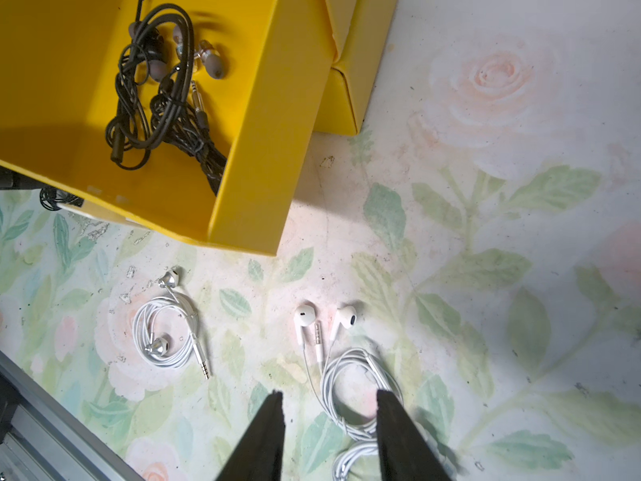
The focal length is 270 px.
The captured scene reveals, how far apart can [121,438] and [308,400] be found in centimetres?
18.9

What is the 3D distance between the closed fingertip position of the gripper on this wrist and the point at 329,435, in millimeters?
134

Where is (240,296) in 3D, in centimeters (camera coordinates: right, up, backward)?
(-7.1, -4.7, -23.8)

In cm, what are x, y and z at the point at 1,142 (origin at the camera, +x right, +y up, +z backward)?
(-19.5, 5.6, -16.8)

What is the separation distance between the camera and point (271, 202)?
131 millimetres

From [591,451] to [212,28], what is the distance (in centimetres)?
34.0

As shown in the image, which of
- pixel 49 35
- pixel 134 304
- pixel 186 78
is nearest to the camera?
pixel 186 78

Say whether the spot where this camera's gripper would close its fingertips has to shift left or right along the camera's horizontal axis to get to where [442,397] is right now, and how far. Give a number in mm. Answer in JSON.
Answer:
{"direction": "right", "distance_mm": 83}

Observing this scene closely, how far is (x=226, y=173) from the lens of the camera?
0.319 ft

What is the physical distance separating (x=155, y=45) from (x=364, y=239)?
0.188 m

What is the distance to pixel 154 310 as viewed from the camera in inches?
9.93

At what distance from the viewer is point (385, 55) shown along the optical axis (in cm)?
23.9

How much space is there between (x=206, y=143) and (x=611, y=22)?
0.958 ft

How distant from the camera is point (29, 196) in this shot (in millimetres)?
338

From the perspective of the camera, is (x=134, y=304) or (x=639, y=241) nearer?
(x=639, y=241)

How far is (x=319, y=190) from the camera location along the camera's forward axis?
0.768 feet

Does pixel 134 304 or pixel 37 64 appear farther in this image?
pixel 134 304

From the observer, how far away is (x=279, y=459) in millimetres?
85

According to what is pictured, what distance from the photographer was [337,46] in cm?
14.8

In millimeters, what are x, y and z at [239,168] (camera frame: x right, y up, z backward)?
(-30, 25, -103)

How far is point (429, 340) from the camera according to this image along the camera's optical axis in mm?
192

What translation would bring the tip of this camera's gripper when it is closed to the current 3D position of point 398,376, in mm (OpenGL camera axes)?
(55, -39, -100)

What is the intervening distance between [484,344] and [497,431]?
2.02 inches

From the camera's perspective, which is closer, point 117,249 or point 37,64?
point 37,64

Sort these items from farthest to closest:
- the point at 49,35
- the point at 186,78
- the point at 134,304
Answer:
1. the point at 134,304
2. the point at 49,35
3. the point at 186,78

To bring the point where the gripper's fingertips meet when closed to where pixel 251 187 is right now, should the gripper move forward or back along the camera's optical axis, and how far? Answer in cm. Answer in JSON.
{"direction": "forward", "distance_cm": 2.0}

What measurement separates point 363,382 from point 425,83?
22.7cm
